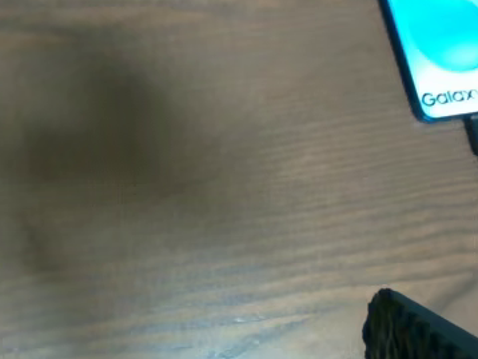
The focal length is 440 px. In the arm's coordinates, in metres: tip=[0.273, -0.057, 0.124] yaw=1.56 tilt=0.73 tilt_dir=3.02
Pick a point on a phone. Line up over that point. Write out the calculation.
Phone: pixel (454, 47)
Going straight down, the gripper lands at: (147, 295)
Offset right in the image ≈ 0.185 m
Offset up in the image ≈ 0.148 m
Image right, in the arm's axes = (cos(yaw), sin(yaw)) = (cos(1.56), sin(1.56)) = (0.011, 1.000)
Image up, in the arm's axes = (-sin(yaw), cos(yaw)) = (-1.000, 0.011)
Move = offset right × image right + offset up × image up = 0.185 × (0.011, 1.000) + 0.148 × (-1.000, 0.011) = (-0.146, 0.187) m
New position = tip + move = (0.273, -0.057) + (-0.146, 0.187) = (0.127, 0.130) m
Distance to move = √((-0.146)² + 0.187²) = 0.237 m
Lined up to begin with (within 0.02 m)? 0.237 ≥ 0.02, so no
